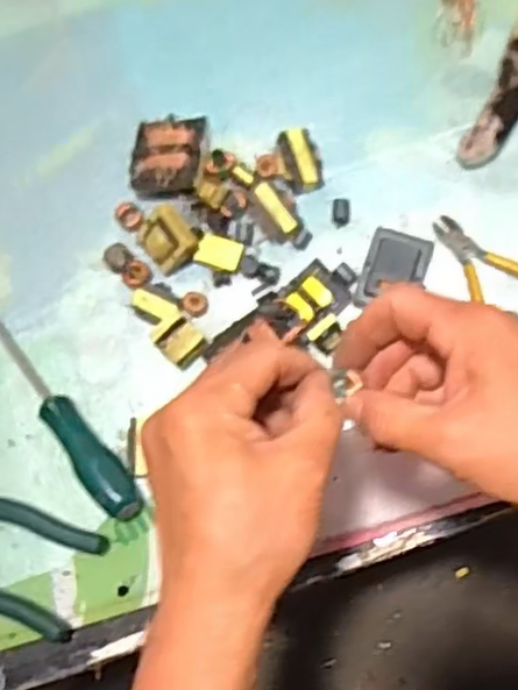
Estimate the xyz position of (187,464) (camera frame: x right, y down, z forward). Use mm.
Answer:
(-27, 46, 301)

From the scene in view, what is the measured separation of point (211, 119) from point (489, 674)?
570 millimetres

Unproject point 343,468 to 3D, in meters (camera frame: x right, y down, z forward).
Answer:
(0.057, 0.083, 0.517)

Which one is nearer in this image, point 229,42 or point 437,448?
point 437,448

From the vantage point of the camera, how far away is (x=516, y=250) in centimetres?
52.8

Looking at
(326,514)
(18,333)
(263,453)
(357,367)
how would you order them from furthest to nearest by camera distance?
1. (18,333)
2. (326,514)
3. (357,367)
4. (263,453)

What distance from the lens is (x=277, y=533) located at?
0.293 m

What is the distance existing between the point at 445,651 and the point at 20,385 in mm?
479

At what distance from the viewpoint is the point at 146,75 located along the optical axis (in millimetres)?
600

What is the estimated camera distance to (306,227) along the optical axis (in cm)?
55.3

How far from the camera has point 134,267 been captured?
22.11 inches

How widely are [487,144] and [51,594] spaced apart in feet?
1.383

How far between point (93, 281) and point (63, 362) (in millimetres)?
62

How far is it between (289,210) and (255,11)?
16.2 centimetres

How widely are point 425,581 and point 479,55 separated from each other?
1.585 ft

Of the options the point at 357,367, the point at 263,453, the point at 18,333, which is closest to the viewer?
the point at 263,453

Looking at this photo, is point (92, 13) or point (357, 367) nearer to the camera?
point (357, 367)

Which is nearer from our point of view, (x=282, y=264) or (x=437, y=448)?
(x=437, y=448)

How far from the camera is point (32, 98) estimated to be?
61.0cm

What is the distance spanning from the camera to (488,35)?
0.561m

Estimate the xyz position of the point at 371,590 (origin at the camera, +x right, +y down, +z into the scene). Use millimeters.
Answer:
(114, 248, 766)

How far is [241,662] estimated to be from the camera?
287 millimetres

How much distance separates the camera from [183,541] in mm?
300
